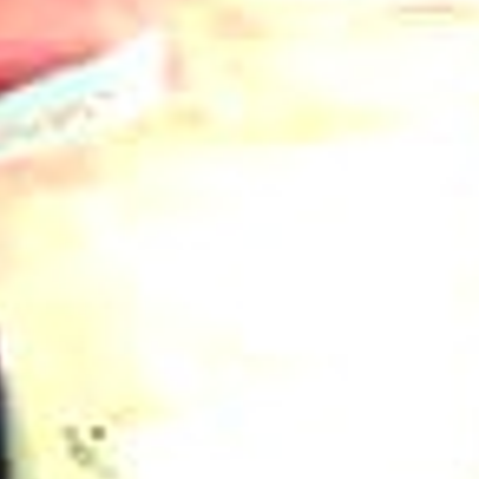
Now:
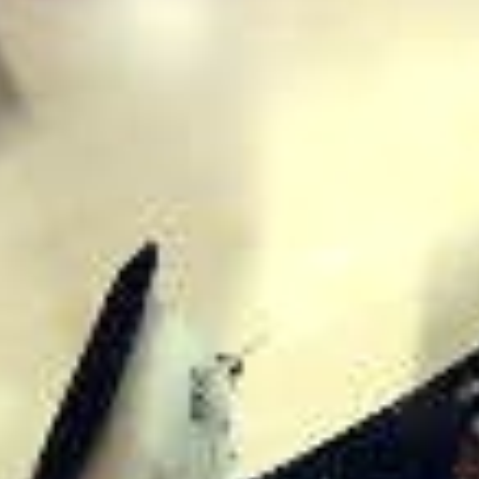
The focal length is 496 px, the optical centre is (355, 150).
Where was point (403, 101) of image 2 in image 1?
[378, 446]
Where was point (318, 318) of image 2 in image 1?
out of view
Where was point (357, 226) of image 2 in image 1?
out of view
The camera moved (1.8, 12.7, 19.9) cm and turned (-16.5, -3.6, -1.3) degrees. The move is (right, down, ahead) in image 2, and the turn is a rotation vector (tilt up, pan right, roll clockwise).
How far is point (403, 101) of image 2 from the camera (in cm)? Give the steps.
Same point in image 1: (378, 446)
Lens distortion: too large to triangulate
Estimated depth ≈ 16.5 cm
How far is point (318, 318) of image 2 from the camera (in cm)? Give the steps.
Same point in image 1: out of view, so can't triangulate
Estimated depth ≈ 19.1 cm
